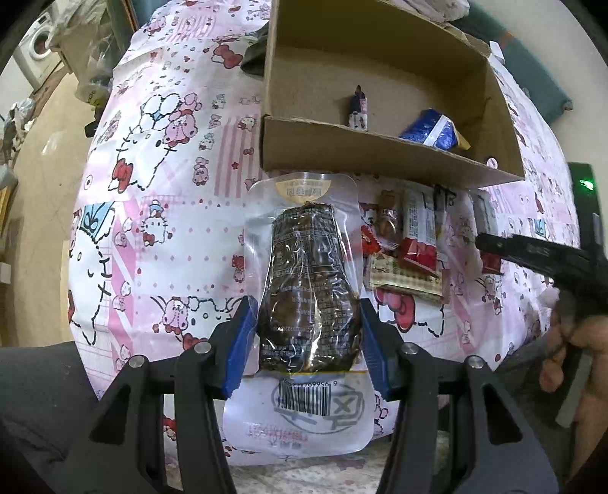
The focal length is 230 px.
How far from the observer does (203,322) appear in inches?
6.42

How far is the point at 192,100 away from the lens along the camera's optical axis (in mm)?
210

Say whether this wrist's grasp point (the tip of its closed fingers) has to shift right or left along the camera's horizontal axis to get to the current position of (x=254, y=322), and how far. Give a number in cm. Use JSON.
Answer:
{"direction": "left", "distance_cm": 2.4}

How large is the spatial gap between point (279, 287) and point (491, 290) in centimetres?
26.5

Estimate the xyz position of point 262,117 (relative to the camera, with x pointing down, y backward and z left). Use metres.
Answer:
(-0.071, -0.117, 0.024)

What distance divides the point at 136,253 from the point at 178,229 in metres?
0.045

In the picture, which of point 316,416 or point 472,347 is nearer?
point 316,416

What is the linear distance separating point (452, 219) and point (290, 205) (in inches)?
8.34

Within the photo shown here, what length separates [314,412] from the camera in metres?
0.080

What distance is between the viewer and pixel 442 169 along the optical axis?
7.03 inches

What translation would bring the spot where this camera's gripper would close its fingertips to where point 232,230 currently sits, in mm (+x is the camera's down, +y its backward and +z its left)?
(-46, -55, 59)

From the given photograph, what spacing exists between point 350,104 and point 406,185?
0.358 ft

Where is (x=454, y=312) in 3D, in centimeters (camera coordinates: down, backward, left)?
(7.3, -20.4, -15.8)

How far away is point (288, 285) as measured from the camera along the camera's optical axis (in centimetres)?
10.8

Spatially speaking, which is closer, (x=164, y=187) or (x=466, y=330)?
(x=164, y=187)

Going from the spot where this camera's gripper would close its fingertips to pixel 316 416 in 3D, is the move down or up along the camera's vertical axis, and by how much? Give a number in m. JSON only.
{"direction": "down", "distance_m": 0.039}

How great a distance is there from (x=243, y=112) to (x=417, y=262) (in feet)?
0.756

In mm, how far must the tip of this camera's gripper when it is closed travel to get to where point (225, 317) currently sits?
76

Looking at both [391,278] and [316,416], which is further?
[391,278]

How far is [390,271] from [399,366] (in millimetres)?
135

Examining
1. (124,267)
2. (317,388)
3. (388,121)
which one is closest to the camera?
(317,388)

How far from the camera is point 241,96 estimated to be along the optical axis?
0.225 metres

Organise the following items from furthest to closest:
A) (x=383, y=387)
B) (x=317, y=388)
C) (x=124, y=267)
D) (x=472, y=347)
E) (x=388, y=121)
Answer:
(x=388, y=121)
(x=472, y=347)
(x=124, y=267)
(x=317, y=388)
(x=383, y=387)

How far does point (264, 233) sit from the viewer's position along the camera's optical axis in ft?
0.431

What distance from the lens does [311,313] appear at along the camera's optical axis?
0.101 metres

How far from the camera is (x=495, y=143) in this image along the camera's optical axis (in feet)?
0.663

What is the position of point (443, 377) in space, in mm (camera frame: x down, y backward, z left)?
(46, -61, -48)
